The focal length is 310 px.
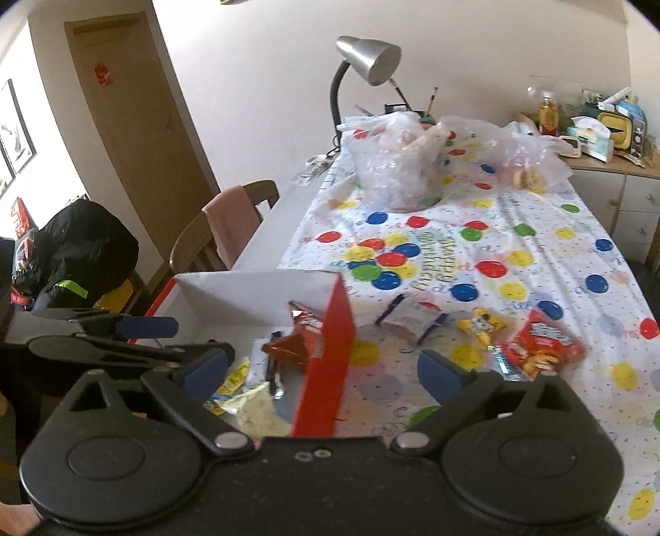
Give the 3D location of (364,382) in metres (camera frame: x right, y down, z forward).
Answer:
(0.050, 0.126, 0.365)

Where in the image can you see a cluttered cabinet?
[611, 165]

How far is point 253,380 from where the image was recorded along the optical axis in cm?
35.2

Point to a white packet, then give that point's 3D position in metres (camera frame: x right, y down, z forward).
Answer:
[413, 322], at (0.118, 0.055, 0.394)

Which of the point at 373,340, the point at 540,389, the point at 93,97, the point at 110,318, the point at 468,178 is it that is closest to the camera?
the point at 540,389

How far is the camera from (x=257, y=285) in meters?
0.420

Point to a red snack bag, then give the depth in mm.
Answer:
[545,351], 290 mm

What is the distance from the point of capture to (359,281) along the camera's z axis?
0.505 meters

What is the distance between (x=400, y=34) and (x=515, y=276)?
0.870 metres

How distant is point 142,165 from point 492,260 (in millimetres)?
2384

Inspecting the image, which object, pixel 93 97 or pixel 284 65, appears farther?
pixel 93 97

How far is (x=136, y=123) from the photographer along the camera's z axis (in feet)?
5.955

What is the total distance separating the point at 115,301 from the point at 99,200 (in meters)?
0.679

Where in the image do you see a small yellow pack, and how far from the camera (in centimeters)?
(483, 326), 35.3 centimeters

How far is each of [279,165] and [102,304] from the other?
4.380ft

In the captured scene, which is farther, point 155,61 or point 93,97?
point 155,61

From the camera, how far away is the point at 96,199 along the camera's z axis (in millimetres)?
1546

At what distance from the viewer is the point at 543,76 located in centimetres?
68.0

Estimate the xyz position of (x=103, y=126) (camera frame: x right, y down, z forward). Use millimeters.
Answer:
(-1522, -1063, 1508)

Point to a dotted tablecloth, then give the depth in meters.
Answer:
(516, 264), 0.441 meters

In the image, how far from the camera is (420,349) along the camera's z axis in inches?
15.01

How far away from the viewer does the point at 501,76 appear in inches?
29.36

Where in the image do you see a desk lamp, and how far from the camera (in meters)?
(367, 58), 0.619 meters
